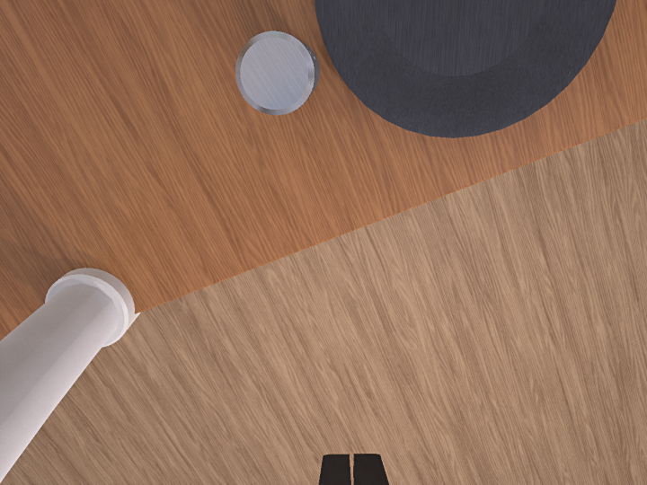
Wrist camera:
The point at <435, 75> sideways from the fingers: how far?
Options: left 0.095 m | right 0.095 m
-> right 0.095 m
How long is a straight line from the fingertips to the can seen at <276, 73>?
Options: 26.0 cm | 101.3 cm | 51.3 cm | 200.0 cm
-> 26.0 cm
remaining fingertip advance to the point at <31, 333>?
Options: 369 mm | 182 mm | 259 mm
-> 259 mm
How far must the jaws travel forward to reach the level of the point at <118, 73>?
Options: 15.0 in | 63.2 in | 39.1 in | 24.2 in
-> 15.0 in
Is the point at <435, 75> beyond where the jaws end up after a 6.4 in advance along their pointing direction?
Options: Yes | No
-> Yes
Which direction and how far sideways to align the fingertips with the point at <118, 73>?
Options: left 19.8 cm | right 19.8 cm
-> left 19.8 cm
